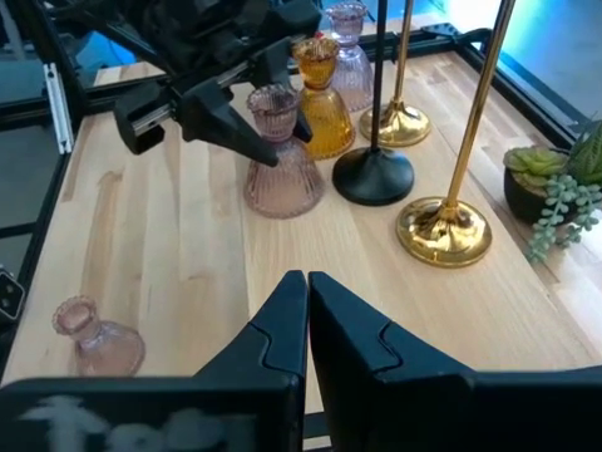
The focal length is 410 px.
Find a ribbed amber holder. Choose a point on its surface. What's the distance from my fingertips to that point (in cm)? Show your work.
Where the fingertips would meet: at (314, 292), depth ≈ 10.9 cm
Ribbed amber holder: at (322, 107), depth ≈ 36.7 cm
Ahead = object depth - fingertip depth = 36.7 - 10.9 = 25.8 cm
Right of the fingertips ≈ 3.2 cm
Down from the fingertips ≈ -12.2 cm
Straight-line distance = sqrt(ahead^2 + right^2 + down^2) = sqrt(25.8^2 + 3.2^2 + (-12.2)^2) = 28.7 cm
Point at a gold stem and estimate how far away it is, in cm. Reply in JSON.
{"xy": [484, 80], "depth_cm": 21.6}
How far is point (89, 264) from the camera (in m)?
0.51
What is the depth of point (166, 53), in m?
0.32
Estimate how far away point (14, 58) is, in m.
2.07
